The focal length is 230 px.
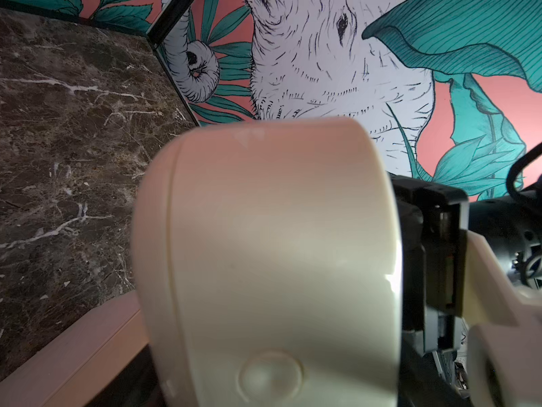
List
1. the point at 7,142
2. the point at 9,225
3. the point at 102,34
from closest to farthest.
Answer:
the point at 9,225
the point at 7,142
the point at 102,34

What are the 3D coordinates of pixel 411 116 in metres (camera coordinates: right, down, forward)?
(0.346, -0.201, 0.547)

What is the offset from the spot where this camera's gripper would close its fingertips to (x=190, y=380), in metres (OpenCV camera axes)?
(-0.022, -0.008, -0.040)

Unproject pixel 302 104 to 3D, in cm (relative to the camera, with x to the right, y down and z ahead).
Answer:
(9.0, -26.5, 64.3)

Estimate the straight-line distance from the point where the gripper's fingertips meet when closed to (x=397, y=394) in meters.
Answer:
0.05

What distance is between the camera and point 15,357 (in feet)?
0.99

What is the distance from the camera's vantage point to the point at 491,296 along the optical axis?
0.297 ft

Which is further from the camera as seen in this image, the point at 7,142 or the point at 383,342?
the point at 7,142

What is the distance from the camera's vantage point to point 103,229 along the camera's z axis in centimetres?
42.4

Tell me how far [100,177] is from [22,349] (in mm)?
266

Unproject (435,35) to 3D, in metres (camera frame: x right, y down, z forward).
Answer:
(0.356, -0.340, 0.475)

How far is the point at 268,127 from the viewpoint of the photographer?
0.07m

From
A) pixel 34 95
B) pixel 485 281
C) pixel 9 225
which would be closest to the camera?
pixel 485 281

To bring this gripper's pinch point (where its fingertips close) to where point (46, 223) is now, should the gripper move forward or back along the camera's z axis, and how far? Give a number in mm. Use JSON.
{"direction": "forward", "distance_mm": 268}

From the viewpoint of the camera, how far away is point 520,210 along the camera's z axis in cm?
13.0

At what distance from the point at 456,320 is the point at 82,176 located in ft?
1.80

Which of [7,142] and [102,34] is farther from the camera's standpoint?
[102,34]

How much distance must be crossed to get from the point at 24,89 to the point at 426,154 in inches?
33.12

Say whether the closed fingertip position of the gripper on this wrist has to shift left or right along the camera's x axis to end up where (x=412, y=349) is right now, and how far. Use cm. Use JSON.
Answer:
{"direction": "right", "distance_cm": 4.2}

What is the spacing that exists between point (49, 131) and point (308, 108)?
1.850ft

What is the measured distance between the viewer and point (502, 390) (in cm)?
6.6

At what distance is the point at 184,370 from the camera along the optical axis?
5.6 cm

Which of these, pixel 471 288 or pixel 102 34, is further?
pixel 102 34

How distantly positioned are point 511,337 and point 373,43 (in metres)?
0.62

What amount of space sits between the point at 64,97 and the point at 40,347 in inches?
15.83

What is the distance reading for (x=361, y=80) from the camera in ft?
1.84

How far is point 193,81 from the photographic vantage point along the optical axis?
0.74 meters
